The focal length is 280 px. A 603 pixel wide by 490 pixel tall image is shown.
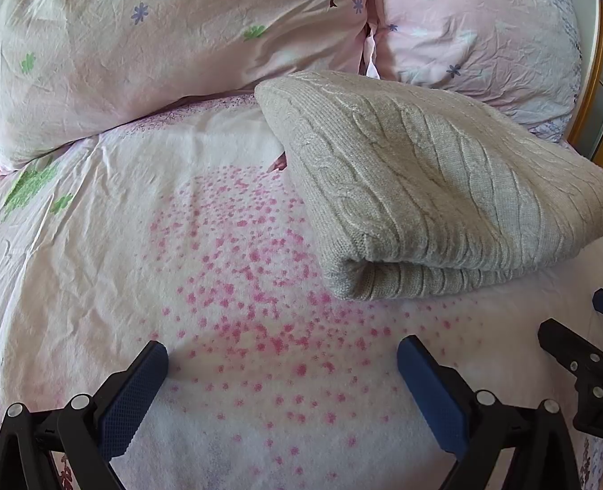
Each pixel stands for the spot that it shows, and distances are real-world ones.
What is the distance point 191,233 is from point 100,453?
12.2 centimetres

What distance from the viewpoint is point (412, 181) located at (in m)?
0.100

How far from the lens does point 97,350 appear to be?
9.7cm

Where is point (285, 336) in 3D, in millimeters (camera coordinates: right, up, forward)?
(-6, -38, 110)

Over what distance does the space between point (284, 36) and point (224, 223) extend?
214 mm

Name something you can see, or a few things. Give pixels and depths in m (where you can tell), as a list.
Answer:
- pink floral bed sheet (149, 249): 0.138 m
- beige cable-knit sweater (440, 186)

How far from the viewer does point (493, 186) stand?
107mm

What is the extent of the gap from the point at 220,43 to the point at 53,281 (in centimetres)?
24.2

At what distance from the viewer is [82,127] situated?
0.213 m

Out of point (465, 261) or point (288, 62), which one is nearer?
point (465, 261)

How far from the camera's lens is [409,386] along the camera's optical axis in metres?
0.091

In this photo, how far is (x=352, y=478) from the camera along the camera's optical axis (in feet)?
0.235

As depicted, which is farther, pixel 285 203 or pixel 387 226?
pixel 285 203

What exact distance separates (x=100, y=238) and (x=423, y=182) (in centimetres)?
18.2

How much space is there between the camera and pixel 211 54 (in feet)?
0.684

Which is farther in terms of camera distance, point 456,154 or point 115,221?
point 115,221

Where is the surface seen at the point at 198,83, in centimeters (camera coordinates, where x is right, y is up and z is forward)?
(-10.3, 16.9, 23.8)

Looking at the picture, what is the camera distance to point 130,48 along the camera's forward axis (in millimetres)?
170
